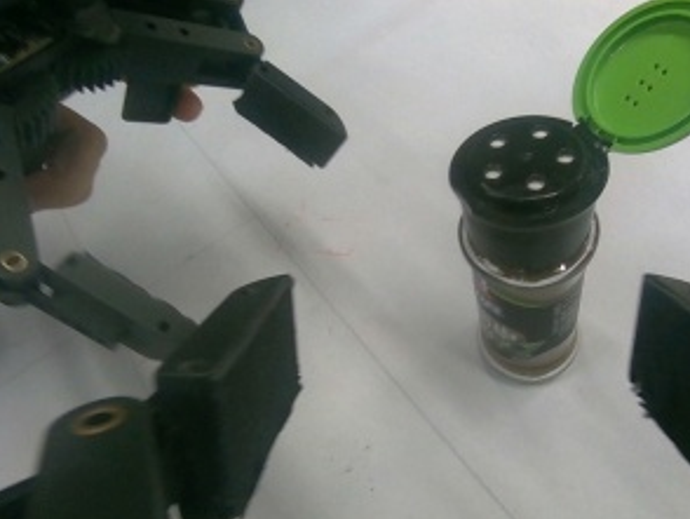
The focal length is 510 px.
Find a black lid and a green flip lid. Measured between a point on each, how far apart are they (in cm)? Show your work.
Black lid: at (529, 167), depth ≈ 12.9 cm
Green flip lid: at (655, 73), depth ≈ 13.1 cm
Gap across the image ≈ 4.2 cm
Depth gap = 13.1 - 12.9 = 0.2 cm
Distance = √(gap across the image² + depth gap²) = √(4.2² + 0.2²) = 4.2 cm
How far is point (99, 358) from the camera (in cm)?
25.3
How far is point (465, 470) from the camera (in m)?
0.19
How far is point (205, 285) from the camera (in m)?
0.27
